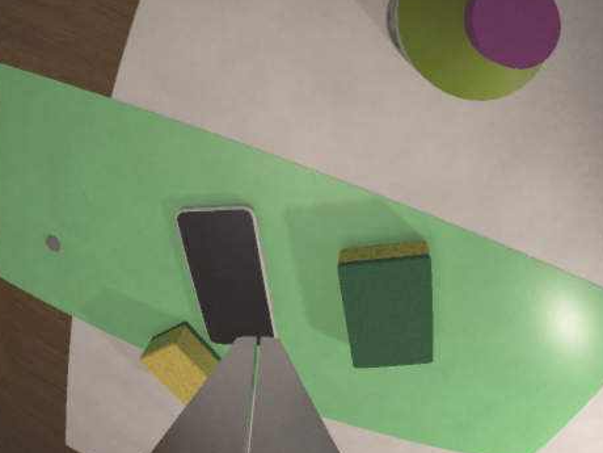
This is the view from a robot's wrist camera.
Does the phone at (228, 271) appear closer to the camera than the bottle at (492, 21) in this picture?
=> No.
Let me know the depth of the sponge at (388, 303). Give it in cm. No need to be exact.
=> 33 cm.
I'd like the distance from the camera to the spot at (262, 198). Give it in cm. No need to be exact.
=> 34 cm.
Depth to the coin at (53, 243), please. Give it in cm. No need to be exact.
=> 40 cm.
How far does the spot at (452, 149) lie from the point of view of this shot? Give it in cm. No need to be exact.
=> 30 cm.
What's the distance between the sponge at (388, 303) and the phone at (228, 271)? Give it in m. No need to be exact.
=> 0.14 m.
